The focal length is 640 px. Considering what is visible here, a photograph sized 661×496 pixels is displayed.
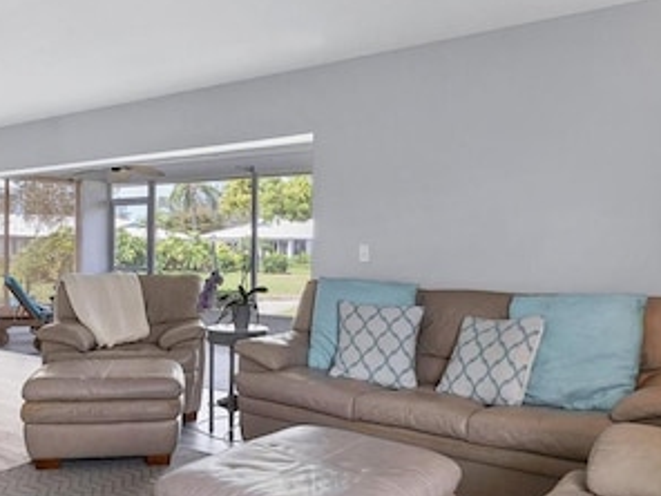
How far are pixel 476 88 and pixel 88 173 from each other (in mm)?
5764

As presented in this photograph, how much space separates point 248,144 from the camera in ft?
16.3

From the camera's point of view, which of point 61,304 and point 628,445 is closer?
point 628,445

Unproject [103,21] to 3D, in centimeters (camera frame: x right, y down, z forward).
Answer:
(-129, -128, 357)

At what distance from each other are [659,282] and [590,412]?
89cm

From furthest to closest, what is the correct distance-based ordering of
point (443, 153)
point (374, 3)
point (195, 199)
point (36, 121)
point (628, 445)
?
point (195, 199) → point (36, 121) → point (443, 153) → point (374, 3) → point (628, 445)

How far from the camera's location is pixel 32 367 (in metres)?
6.19

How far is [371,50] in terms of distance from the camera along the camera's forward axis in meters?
4.24

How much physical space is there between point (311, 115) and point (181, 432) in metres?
2.38

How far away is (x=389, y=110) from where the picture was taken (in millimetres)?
4292

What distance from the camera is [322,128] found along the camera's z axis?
4559 millimetres

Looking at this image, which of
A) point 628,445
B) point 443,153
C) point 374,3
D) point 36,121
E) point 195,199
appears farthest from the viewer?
point 195,199

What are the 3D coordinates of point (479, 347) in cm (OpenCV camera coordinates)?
(74, 51, 336)

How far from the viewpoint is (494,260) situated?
3917 mm

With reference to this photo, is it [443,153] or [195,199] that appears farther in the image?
[195,199]

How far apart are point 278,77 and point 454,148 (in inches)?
58.6

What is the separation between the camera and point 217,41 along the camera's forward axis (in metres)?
3.96

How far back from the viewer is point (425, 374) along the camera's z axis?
12.2ft

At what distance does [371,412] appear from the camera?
129 inches

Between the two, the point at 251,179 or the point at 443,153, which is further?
the point at 251,179

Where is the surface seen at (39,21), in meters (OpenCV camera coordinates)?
(-1.67, -1.29, 3.55)

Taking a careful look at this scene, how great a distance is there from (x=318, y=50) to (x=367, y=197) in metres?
1.01

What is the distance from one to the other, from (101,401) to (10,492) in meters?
0.62
